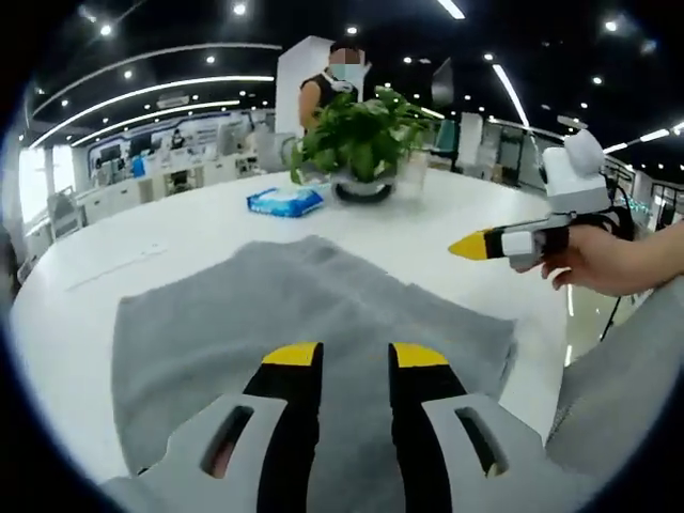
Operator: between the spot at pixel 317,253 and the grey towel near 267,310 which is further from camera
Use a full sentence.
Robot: From the camera's viewpoint, the farther of the spot at pixel 317,253 and the grey towel near 267,310 is the spot at pixel 317,253.
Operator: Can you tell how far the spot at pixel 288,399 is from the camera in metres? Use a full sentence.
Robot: From the look of it, the spot at pixel 288,399 is 0.064m from the camera.
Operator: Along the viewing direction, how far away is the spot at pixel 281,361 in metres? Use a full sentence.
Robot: From the look of it, the spot at pixel 281,361 is 0.091m from the camera.
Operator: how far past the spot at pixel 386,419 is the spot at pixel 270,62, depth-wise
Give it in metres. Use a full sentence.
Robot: The depth gap between the spot at pixel 386,419 and the farther spot at pixel 270,62 is 2.858m.
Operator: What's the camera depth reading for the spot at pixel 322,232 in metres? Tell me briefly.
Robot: The spot at pixel 322,232 sits 0.425m from the camera.
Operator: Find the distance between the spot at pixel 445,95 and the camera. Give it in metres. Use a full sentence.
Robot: The spot at pixel 445,95 has a depth from the camera of 1.304m.
